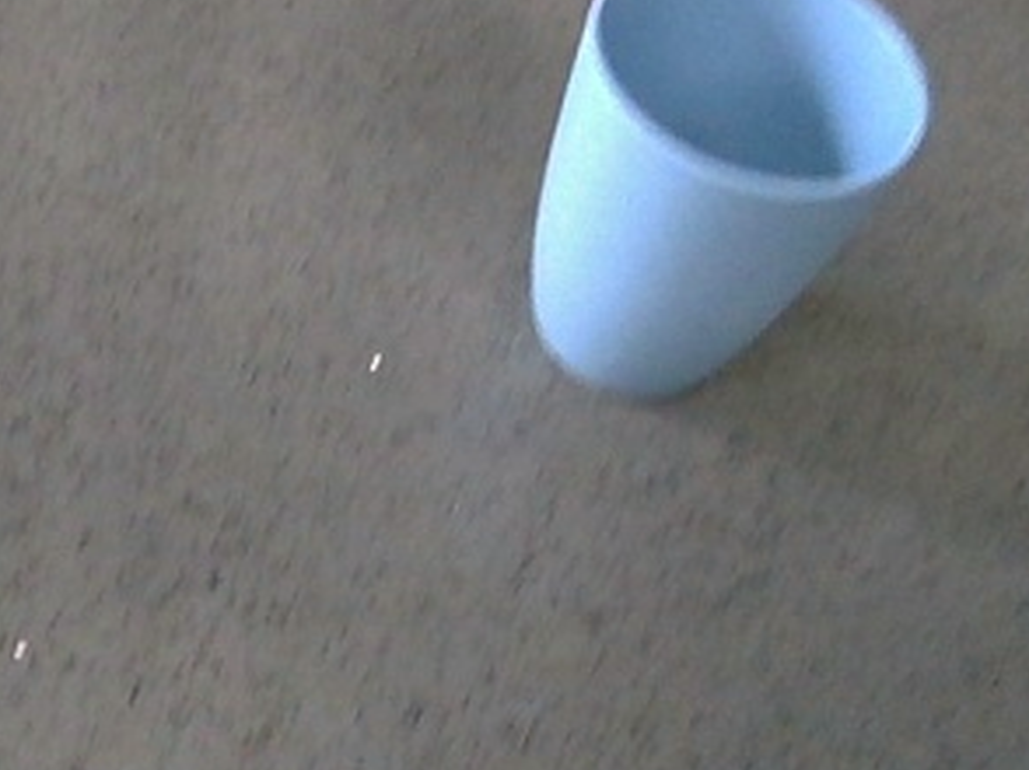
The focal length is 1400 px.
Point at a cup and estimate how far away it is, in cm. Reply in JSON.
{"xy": [743, 110], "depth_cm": 36.0}
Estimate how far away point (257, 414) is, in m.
0.367
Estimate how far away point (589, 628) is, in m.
0.338
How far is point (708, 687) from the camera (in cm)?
33.2
